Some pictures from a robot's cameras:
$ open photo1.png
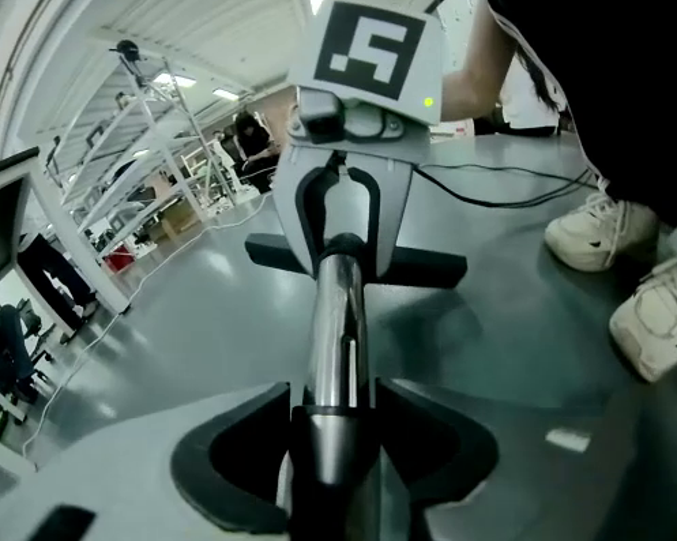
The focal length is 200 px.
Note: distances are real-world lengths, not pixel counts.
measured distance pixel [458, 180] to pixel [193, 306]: 31 inches
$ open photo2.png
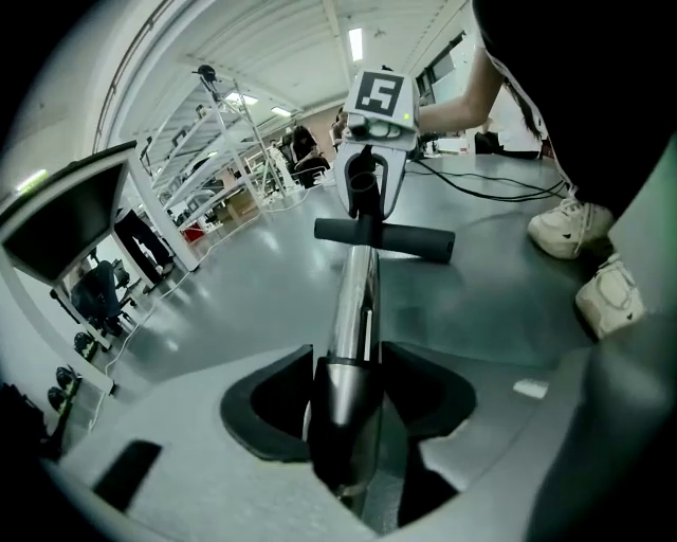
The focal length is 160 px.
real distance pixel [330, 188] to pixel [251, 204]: 51 inches
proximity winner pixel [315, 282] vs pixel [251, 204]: Pixel [315, 282]
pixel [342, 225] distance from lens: 11 inches
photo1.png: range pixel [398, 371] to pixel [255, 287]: 13 inches
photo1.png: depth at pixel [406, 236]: 15 inches
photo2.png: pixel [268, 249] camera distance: 20 inches
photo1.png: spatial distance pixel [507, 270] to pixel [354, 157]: 10 inches
